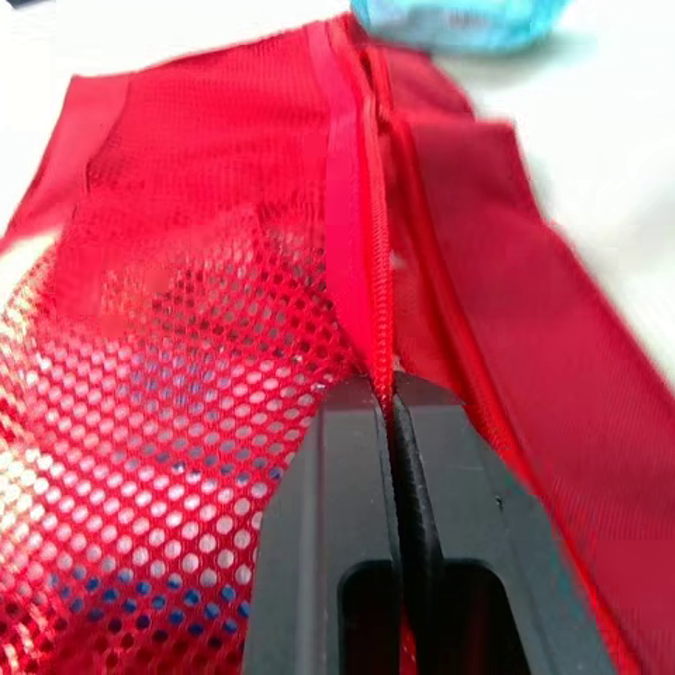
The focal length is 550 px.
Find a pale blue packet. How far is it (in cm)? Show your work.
Pixel: (461, 21)
Edges: (363, 27), (553, 27)
Size in pixels = 553 − 363 = 190 px
True size ≈ 7.8 cm
Depth = focal length × true size ÷ size in pixels = 550 × 7.8 ÷ 190 = 22.6 cm
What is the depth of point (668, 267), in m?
0.134
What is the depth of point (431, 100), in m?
0.189
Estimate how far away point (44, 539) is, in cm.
9.6
